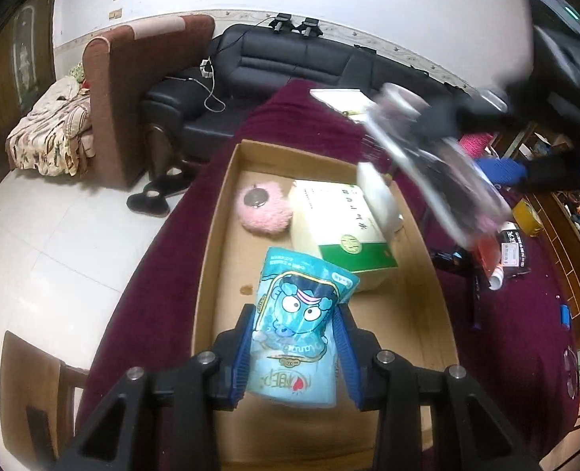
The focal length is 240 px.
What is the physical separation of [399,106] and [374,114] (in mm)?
13

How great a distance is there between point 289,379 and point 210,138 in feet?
3.733

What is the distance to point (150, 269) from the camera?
0.627ft

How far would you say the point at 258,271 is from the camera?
20.6 centimetres

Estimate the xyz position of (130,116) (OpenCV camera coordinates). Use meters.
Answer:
(-0.806, -0.611, 0.932)

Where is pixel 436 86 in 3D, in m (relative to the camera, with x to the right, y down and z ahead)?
(0.951, -0.995, 1.164)

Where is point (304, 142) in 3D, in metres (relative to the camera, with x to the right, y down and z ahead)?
(0.023, -0.151, 0.373)

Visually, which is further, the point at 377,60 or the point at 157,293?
the point at 377,60

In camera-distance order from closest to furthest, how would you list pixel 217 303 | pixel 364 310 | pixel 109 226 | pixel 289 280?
pixel 289 280 < pixel 217 303 < pixel 364 310 < pixel 109 226

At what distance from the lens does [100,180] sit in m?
1.127

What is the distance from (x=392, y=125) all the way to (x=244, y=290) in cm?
15.9

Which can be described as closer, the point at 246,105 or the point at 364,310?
the point at 364,310

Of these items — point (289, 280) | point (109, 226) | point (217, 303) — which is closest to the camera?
point (289, 280)

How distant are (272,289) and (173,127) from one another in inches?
47.98

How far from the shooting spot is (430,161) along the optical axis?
0.264 feet

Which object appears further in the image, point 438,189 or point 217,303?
point 217,303

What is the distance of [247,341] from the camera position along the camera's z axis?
0.083 meters

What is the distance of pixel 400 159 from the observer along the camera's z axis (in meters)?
0.088

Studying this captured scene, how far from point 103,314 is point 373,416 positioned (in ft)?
3.636

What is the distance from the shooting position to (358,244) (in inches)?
7.56

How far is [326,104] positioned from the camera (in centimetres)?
51.3

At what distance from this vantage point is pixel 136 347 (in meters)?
0.149

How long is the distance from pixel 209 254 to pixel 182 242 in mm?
60
